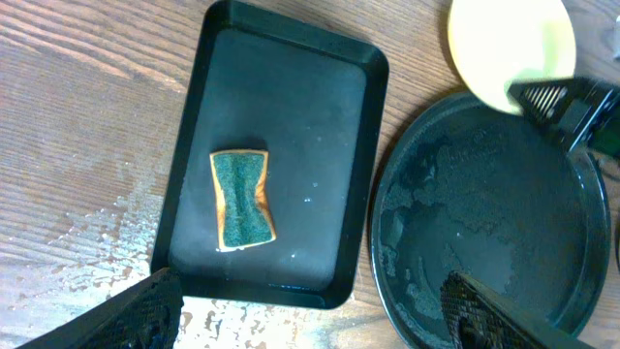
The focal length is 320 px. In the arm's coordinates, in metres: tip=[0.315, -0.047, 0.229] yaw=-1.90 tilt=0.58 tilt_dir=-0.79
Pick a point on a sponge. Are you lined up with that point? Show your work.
Sponge: pixel (246, 231)
Where the gripper would land: (248, 223)
Error right in the image ≈ -0.002 m
Error up in the image ≈ -0.008 m
Image right, in the arm's axes = (cos(yaw), sin(yaw)) = (cos(-1.90), sin(-1.90)) = (-0.323, -0.946)
Image up, in the arm's axes = (-sin(yaw), cos(yaw)) = (0.946, -0.323)
Move = error right × image right + error up × image up = -0.002 × (-0.323, -0.946) + (-0.008) × (0.946, -0.323) = (-0.007, 0.004) m
Target = tip + move = (0.315, -0.047) + (-0.007, 0.004) = (0.308, -0.043) m
Distance to move = √((-0.007)² + 0.004²) = 0.008 m
Lined up (within 0.02 m)? 0.008 < 0.02, so yes
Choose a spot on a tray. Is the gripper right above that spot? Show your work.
Tray: pixel (289, 82)
Where the gripper would land: (248, 223)
Error right in the image ≈ 0.041 m
Error up in the image ≈ 0.146 m
Image right, in the arm's axes = (cos(yaw), sin(yaw)) = (cos(-1.90), sin(-1.90)) = (-0.323, -0.946)
Image up, in the arm's axes = (-sin(yaw), cos(yaw)) = (0.946, -0.323)
Move = error right × image right + error up × image up = 0.041 × (-0.323, -0.946) + 0.146 × (0.946, -0.323) = (0.125, -0.086) m
Target = tip + move = (0.315, -0.047) + (0.125, -0.086) = (0.440, -0.133) m
Distance to move = √(0.125² + (-0.086)²) = 0.152 m
Lined up (within 0.02 m)? 0.152 ≥ 0.02, so no
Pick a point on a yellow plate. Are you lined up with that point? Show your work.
Yellow plate: pixel (511, 37)
Where the gripper would land: (248, 223)
Error right in the image ≈ 0.323 m
Error up in the image ≈ 0.231 m
Image right, in the arm's axes = (cos(yaw), sin(yaw)) = (cos(-1.90), sin(-1.90)) = (-0.323, -0.946)
Image up, in the arm's axes = (-sin(yaw), cos(yaw)) = (0.946, -0.323)
Move = error right × image right + error up × image up = 0.323 × (-0.323, -0.946) + 0.231 × (0.946, -0.323) = (0.114, -0.380) m
Target = tip + move = (0.315, -0.047) + (0.114, -0.380) = (0.429, -0.427) m
Distance to move = √(0.114² + (-0.380)²) = 0.397 m
Lined up (within 0.02 m)? 0.397 ≥ 0.02, so no
